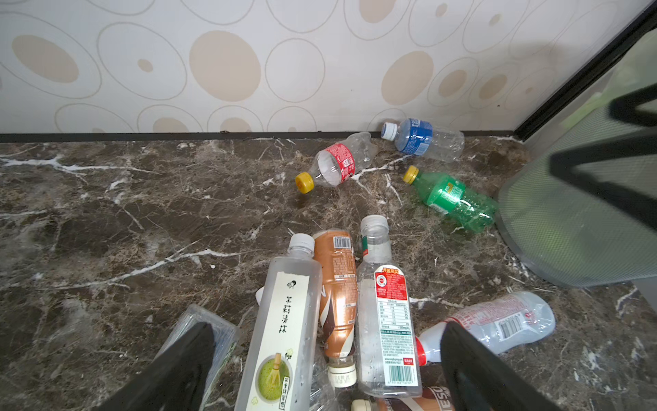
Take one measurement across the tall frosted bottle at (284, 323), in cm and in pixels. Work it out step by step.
Actual size ~ 5.6 cm
Opposite edges: (255, 321), (316, 327)
Size in pixels = sqrt((316 - 255)**2 + (327 - 321)**2) = 61 px
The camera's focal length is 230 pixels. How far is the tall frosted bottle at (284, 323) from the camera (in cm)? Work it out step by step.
Depth = focal length * actual size / size in pixels = 230 * 5.6 / 61 = 21.1 cm
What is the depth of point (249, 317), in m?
0.291
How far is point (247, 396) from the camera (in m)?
0.179
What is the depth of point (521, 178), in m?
0.425
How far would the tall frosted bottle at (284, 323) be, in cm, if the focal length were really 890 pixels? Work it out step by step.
Depth = focal length * actual size / size in pixels = 890 * 5.6 / 61 = 81.7 cm
